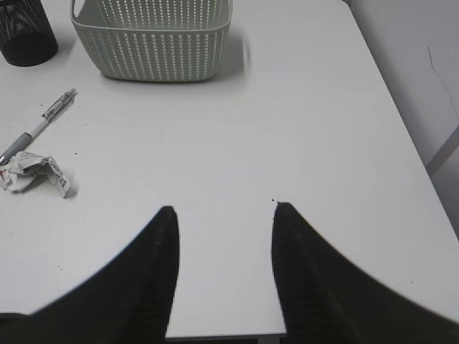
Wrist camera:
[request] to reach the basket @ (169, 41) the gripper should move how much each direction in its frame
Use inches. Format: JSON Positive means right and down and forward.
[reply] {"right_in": -2.5, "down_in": -1.0, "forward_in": 14.1}
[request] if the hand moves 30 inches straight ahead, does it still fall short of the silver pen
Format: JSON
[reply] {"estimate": false}
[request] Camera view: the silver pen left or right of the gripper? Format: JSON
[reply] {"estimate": "left"}
